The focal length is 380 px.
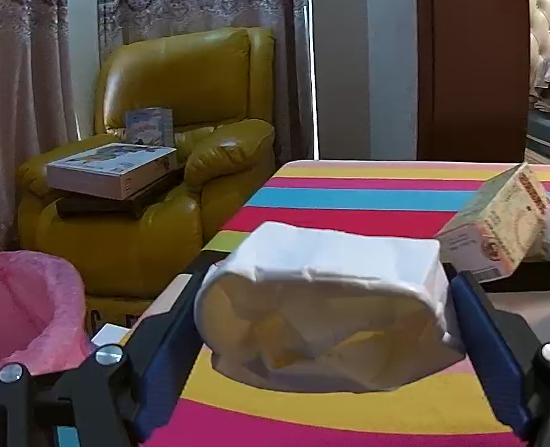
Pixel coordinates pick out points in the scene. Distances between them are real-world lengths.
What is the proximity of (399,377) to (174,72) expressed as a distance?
5.268ft

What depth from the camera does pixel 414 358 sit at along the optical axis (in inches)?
3.46

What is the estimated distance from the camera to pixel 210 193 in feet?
3.433

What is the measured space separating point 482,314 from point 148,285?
1.023 meters

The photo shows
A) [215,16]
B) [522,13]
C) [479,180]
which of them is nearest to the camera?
[479,180]

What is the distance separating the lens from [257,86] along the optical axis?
152.4 centimetres

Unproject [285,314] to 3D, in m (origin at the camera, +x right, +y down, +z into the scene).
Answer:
(0.002, 0.022, 0.088)

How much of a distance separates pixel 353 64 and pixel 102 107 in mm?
1167

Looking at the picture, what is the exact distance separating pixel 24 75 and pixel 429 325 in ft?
5.289

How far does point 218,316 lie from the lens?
0.092m

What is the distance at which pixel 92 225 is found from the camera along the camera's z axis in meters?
1.021

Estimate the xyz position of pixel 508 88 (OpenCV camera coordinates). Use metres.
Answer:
(0.528, -0.303, 0.703)

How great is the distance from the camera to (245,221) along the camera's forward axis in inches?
17.50

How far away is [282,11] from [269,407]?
1.762m

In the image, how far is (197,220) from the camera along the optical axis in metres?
1.018

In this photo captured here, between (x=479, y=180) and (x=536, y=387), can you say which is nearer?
(x=536, y=387)

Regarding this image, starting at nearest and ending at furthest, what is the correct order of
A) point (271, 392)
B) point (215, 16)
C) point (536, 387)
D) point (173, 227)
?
point (536, 387) → point (271, 392) → point (173, 227) → point (215, 16)

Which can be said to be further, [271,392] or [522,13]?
[522,13]

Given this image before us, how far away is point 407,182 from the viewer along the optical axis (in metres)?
0.494

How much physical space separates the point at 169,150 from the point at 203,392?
45.19 inches

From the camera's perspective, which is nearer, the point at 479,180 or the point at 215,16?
the point at 479,180

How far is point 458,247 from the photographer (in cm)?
26.6

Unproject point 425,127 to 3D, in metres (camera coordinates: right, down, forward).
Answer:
(0.333, -0.212, 0.776)
